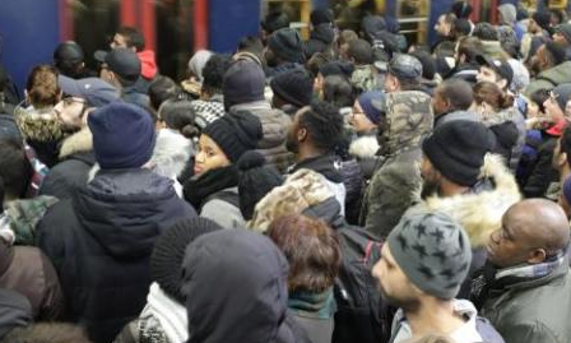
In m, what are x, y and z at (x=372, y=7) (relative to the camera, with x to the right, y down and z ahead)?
(1.13, -2.12, 9.58)

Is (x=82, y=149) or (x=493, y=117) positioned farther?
(x=493, y=117)

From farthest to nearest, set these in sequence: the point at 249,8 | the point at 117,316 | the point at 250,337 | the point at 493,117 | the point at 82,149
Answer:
the point at 249,8 > the point at 493,117 > the point at 82,149 > the point at 117,316 > the point at 250,337

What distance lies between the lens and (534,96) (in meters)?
5.90

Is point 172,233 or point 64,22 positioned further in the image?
point 64,22

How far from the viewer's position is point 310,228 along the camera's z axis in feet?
7.73

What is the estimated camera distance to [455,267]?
2.12 meters

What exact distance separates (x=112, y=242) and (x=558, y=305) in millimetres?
1576

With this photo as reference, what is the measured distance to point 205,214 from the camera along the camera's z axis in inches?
123

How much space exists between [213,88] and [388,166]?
1.83 m

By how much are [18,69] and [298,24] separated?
11.2ft

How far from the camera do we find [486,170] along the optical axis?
3.45 m

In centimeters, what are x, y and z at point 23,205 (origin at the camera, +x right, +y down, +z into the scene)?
(-105, 14, 316)

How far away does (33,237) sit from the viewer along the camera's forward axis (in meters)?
3.10

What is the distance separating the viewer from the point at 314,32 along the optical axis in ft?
24.4

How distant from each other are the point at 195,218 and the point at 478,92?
3007mm

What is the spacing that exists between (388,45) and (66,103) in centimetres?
403

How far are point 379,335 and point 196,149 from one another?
6.03 ft

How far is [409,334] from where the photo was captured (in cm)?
226

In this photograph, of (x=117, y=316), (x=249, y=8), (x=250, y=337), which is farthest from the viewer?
(x=249, y=8)

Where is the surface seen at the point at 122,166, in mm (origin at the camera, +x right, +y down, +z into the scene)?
(-608, -21, 2925)

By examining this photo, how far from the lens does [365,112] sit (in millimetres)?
4603

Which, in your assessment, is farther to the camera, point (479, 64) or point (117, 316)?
point (479, 64)
